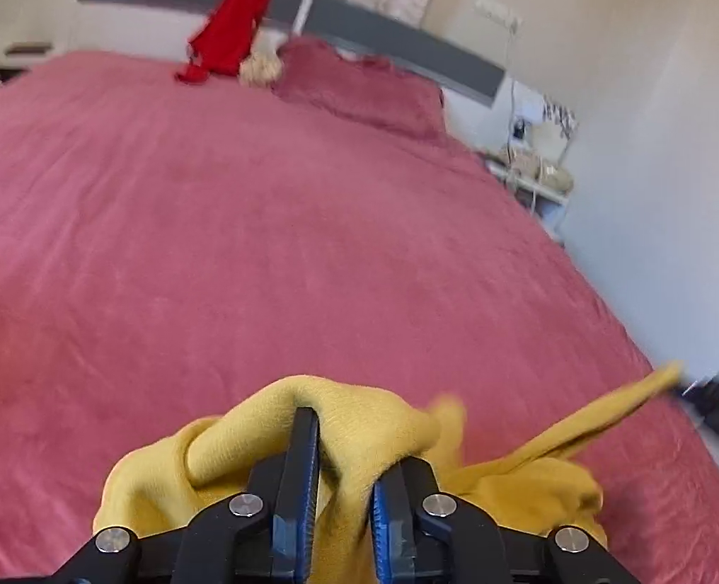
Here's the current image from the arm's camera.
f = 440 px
How much distance separates the camera from the spot at pixel <243, 364> (centimeters)? Answer: 41.5
how far away is the spot at pixel <378, 321> from the camera in this shot
[centimeters] Answer: 56.0
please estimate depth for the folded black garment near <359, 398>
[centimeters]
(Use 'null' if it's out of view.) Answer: null
From this vantage point, how far off is the mustard-yellow knit garment near <367, 415> (centimeters)? (Use 'null' if it's out of view.) Answer: 10.2
In this picture, how far from the camera is the red cloth near <233, 26> (centimeters)? (Use 'null' if it's out of view.) Answer: 129.1
Give the pixel coordinates of a pink pillow. (Use 'null' if it's out of view.) Answer: <360, 90>
